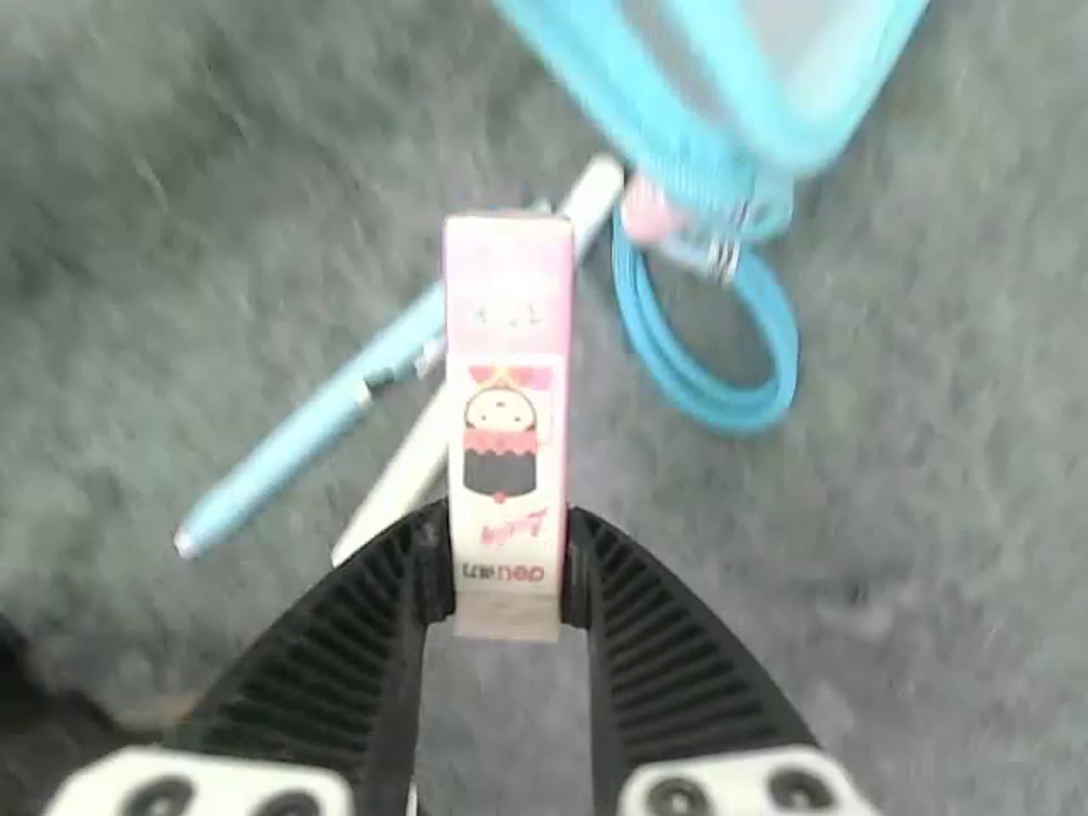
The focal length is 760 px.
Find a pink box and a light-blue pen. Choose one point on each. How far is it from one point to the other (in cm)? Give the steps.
Pink box: pixel (507, 264), depth ≈ 10.6 cm
Light-blue pen: pixel (327, 415), depth ≈ 22.2 cm
Offset across the image ≈ 6.4 cm
Depth offset = 22.2 − 10.6 = 11.6 cm
Straight-line distance = √(offset across the image² + depth offset²) = √(6.4² + 11.6²) = 13.2 cm
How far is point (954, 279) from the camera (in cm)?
24.9
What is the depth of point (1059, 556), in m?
0.27
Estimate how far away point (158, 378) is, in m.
0.22
